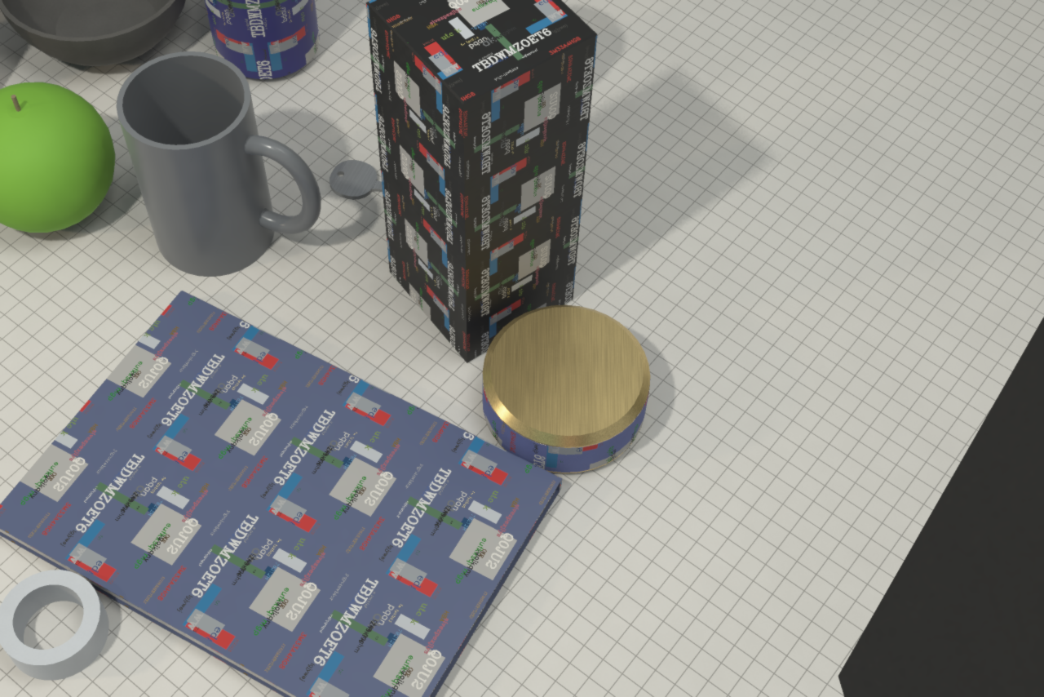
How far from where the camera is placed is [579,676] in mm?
677

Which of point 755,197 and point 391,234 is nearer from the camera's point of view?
point 391,234

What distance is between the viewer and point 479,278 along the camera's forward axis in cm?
71.4

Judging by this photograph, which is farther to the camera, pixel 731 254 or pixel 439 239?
pixel 731 254

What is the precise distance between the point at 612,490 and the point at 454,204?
17.0 centimetres

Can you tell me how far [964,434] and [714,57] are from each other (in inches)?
11.43

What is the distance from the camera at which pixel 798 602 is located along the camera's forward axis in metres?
0.700

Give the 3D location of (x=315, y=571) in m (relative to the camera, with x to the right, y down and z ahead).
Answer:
(-0.099, 0.106, 0.690)

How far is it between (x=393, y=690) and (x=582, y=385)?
0.176m

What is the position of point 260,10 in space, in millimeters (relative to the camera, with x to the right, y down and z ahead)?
(-149, -193, 826)

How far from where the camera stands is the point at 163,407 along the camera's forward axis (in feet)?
2.419

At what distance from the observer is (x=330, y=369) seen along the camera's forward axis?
0.752 meters

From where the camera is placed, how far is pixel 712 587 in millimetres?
703

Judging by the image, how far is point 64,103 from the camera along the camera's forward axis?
77.1cm

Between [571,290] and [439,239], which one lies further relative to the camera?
[571,290]

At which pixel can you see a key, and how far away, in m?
(354, 179), 0.834 m

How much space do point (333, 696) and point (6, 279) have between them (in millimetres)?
310

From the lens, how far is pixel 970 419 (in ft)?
2.491
